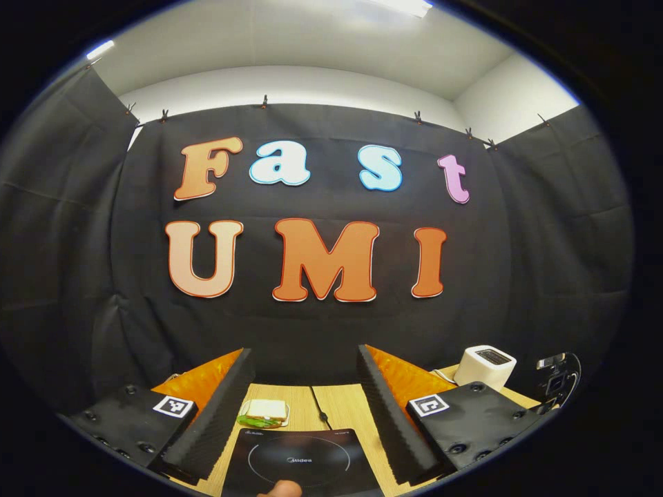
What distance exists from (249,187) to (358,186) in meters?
0.39

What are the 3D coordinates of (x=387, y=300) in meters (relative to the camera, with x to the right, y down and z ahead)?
(0.203, 0.209, 0.755)

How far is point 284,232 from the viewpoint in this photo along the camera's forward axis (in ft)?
2.33

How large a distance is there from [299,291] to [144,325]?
686mm

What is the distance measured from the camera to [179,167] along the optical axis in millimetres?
703

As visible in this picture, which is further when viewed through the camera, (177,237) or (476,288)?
(476,288)

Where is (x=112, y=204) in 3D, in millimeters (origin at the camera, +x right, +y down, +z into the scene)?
(-928, -228, 581)

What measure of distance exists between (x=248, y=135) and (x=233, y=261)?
605 millimetres

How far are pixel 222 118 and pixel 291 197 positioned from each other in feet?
2.09

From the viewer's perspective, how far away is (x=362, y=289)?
0.74 metres

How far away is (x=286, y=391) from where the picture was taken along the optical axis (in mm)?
590

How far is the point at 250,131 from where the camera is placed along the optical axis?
0.78 meters

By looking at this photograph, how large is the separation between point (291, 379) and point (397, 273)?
0.60 meters

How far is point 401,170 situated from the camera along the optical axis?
0.81 metres

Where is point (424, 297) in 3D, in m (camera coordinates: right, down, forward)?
(0.363, 0.211, 0.782)

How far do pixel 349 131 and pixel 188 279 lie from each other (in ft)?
3.07

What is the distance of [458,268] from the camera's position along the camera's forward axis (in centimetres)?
80.7

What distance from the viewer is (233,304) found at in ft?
2.26

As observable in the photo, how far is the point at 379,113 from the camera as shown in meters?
0.89

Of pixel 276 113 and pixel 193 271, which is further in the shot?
pixel 276 113
